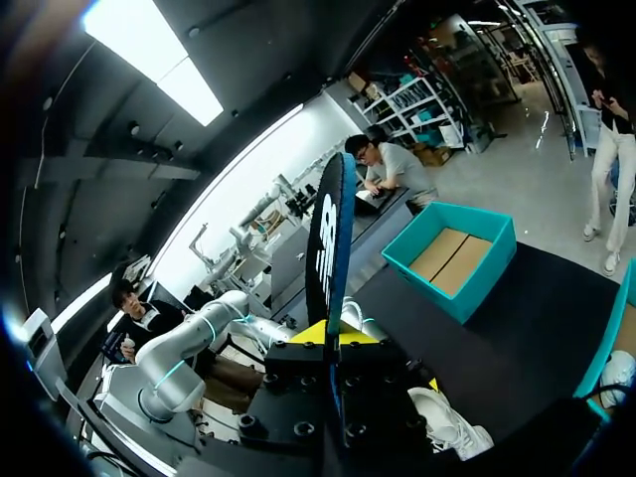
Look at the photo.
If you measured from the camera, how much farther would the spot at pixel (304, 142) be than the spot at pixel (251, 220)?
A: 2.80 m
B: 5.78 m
A: 2.80 m

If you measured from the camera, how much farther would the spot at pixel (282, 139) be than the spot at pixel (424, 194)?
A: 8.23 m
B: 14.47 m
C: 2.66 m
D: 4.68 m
C: 2.66 m

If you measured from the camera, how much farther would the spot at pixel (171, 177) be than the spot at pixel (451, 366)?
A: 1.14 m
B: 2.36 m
B: 2.36 m

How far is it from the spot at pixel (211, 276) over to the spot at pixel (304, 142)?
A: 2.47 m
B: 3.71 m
B: 3.71 m

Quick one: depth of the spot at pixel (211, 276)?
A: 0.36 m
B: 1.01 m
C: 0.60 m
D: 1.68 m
D: 1.68 m

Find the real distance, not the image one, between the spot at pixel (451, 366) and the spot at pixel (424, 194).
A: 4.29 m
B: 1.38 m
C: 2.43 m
B: 1.38 m

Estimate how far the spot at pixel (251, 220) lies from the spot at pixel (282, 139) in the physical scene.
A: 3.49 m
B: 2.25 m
A: 3.49 m

